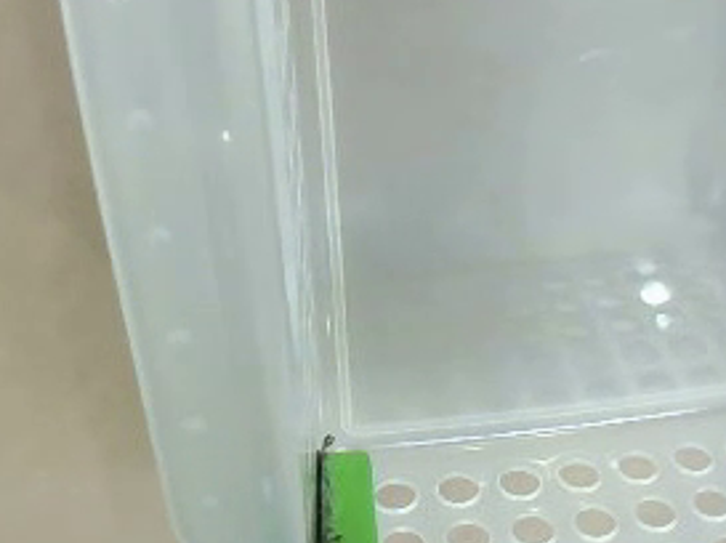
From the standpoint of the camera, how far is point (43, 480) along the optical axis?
0.20 meters

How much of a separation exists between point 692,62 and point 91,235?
0.11m

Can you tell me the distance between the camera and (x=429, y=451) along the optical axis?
203mm

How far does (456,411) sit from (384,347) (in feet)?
0.08

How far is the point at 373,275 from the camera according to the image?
178 millimetres

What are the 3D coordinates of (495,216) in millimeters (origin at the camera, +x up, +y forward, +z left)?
(10, 173, -24)

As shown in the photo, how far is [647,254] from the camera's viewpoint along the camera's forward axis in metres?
0.18

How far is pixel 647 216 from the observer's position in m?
0.18

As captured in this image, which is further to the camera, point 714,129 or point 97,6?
point 714,129

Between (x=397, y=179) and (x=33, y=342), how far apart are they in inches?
3.02

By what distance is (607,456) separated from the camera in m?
0.20

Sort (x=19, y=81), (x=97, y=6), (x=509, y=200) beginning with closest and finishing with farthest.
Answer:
(x=97, y=6), (x=19, y=81), (x=509, y=200)

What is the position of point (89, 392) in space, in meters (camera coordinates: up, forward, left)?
(-0.024, 0.185, 0.054)

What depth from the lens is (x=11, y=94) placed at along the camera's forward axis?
0.498 feet

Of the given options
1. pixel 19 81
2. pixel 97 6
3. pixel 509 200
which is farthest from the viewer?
pixel 509 200

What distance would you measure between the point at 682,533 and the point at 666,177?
6.9 centimetres

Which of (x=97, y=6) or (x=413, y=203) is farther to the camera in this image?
(x=413, y=203)

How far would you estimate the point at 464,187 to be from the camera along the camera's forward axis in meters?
0.17

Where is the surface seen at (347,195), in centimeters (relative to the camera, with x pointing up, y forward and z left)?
(1.3, 16.8, 0.3)

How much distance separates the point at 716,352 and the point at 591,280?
0.04 meters

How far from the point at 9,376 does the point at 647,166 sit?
0.425ft

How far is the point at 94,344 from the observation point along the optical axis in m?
0.18
